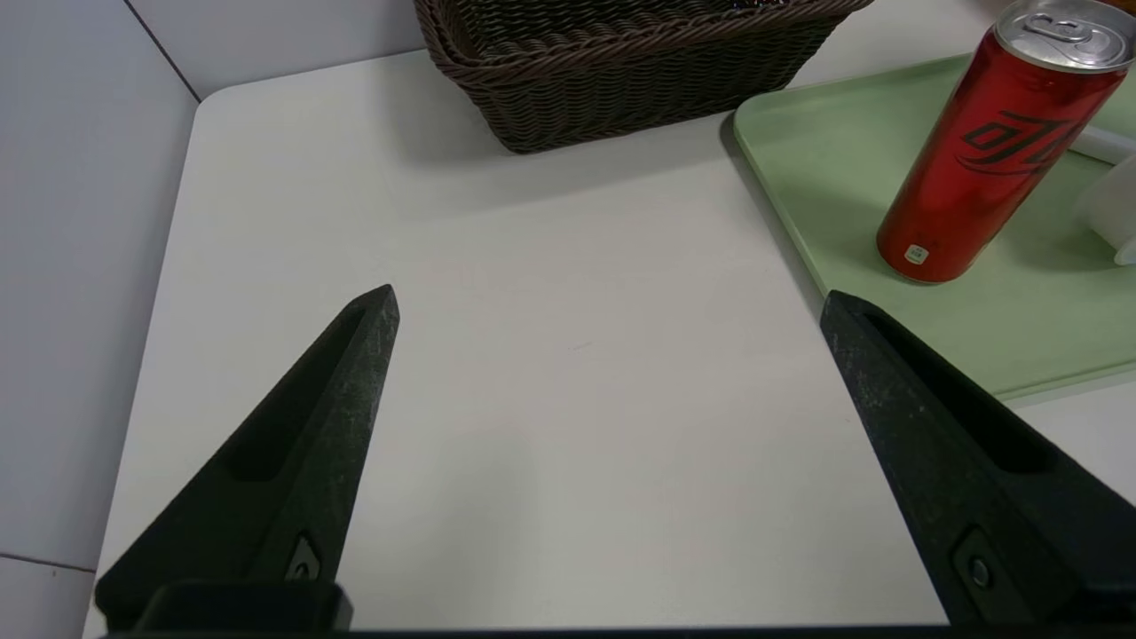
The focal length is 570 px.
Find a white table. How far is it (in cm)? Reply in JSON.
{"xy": [549, 355], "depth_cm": 34.6}
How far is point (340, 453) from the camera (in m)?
0.089
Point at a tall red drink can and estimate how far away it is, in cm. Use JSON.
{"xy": [987, 145], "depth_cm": 26.2}
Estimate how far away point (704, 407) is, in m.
0.320
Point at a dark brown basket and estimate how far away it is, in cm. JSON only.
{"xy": [611, 63], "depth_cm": 34.6}
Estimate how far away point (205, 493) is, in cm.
7.3
